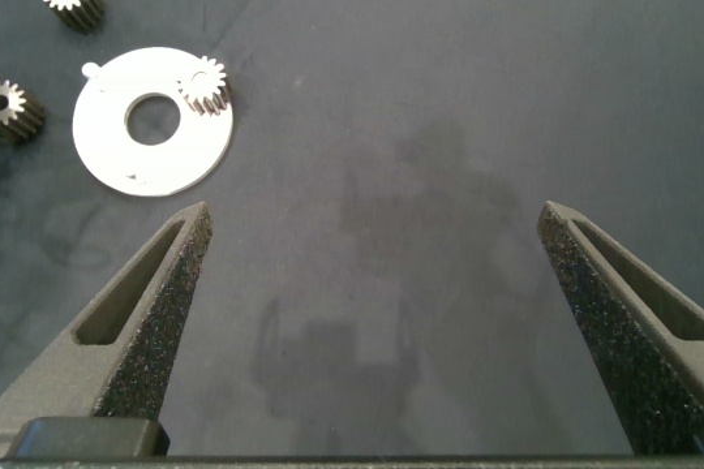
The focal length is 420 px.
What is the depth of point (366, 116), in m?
0.379
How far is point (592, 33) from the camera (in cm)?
39.7
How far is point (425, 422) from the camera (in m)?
0.333
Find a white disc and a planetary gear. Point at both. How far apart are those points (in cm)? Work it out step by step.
White disc: at (145, 170), depth ≈ 35.9 cm
Planetary gear: at (7, 110), depth ≈ 34.9 cm
Difference in the image plane ≈ 12.1 cm
Depth difference = 35.9 − 34.9 = 1.0 cm
Straight-line distance = √(difference in the image plane² + depth difference²) = √(12.1² + 1.0²) = 12.1 cm
